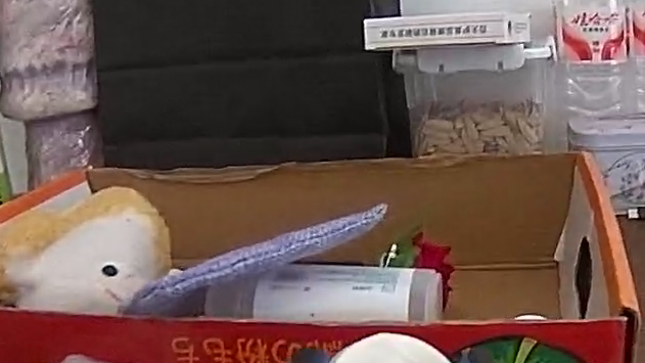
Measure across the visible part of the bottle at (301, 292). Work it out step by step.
Physical size ≈ 8.3 cm
Edges: (208, 292), (442, 292)
Size in the image = 442 − 208 = 234 px
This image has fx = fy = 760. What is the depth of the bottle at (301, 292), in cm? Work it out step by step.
Distance = focal length × physical size ÷ size in the image = 760 × 8.3 ÷ 234 = 27.0 cm
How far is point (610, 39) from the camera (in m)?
0.599
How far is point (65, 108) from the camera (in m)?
0.640
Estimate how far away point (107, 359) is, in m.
0.247
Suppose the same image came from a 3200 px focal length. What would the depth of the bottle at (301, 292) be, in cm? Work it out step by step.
Distance = focal length × physical size ÷ size in the image = 3200 × 8.3 ÷ 234 = 113.5 cm
